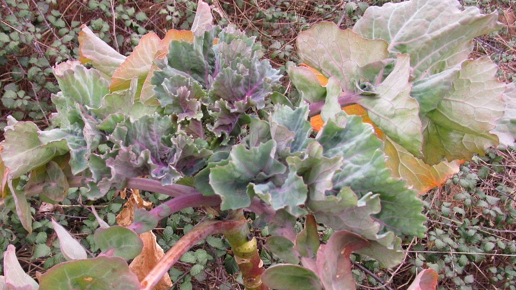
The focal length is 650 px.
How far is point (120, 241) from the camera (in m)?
0.618
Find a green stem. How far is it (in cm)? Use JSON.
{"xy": [256, 284], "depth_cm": 78.8}
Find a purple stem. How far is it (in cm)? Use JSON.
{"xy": [176, 207], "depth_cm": 68.0}
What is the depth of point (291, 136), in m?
0.613
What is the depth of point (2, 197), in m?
0.730
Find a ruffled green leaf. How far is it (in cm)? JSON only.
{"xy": [371, 177], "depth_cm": 58.8}
